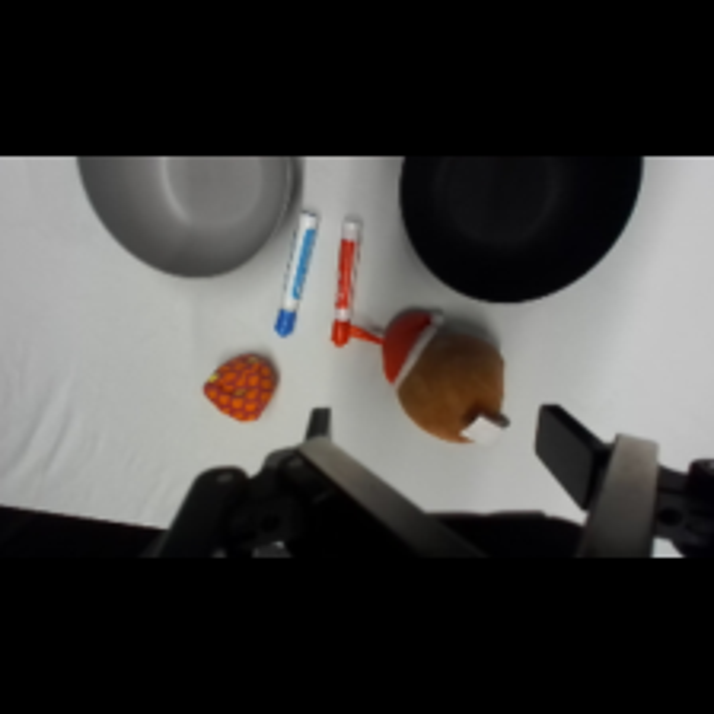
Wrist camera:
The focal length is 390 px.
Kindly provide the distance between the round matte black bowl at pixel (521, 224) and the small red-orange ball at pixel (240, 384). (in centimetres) 30.9 cm
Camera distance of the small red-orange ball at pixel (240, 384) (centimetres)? 39.1 cm
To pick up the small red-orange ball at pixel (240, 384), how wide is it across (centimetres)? 6.2 cm
